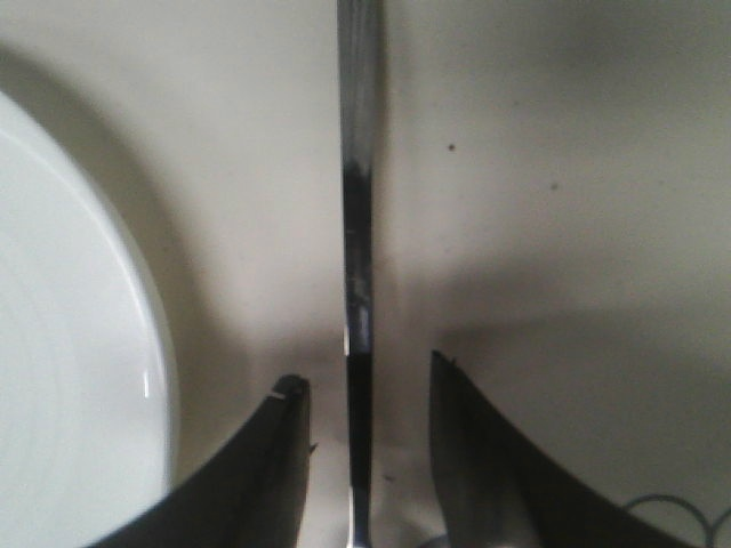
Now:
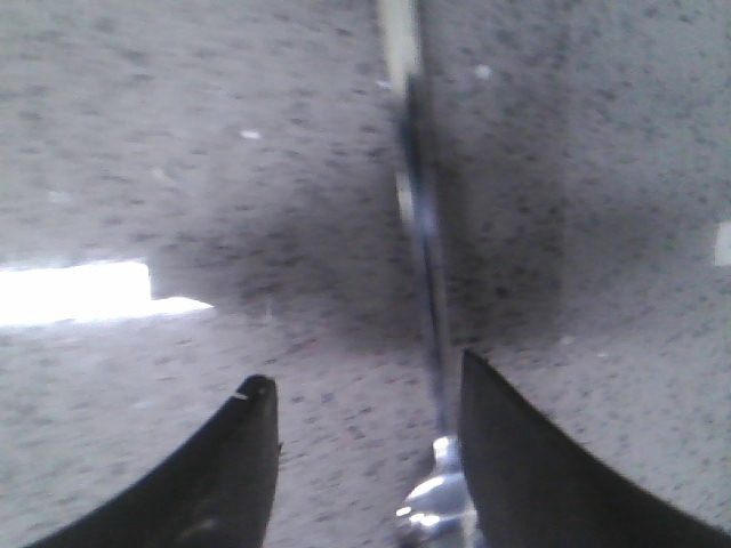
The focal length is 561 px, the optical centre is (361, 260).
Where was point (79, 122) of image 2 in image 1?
out of view
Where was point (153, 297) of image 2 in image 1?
out of view
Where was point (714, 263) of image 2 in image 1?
out of view
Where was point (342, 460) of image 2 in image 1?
out of view
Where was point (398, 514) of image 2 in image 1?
out of view
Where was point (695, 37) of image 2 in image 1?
out of view
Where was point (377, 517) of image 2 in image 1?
out of view
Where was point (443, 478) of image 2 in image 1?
out of view
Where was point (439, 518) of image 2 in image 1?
out of view
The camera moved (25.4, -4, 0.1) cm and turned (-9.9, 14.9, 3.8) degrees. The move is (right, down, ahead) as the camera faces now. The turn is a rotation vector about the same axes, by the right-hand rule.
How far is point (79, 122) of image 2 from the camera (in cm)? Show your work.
Match in image 1: out of view, so can't triangulate
Depth by eye ≈ 14.3 cm
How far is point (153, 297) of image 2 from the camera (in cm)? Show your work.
Match in image 1: out of view, so can't triangulate
Depth by eye ≈ 15.5 cm
